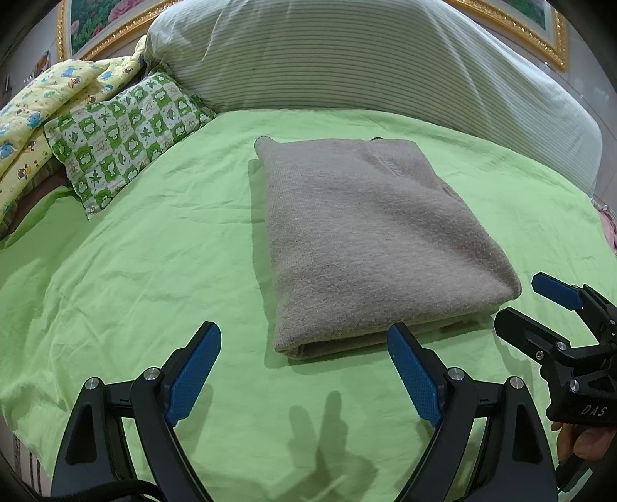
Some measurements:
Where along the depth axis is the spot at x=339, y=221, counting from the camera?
Around 0.172 metres.
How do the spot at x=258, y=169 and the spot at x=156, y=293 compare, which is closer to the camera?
The spot at x=156, y=293.
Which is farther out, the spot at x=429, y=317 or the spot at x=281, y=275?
The spot at x=281, y=275.
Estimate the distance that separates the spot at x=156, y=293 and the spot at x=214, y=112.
Around 0.426 metres.
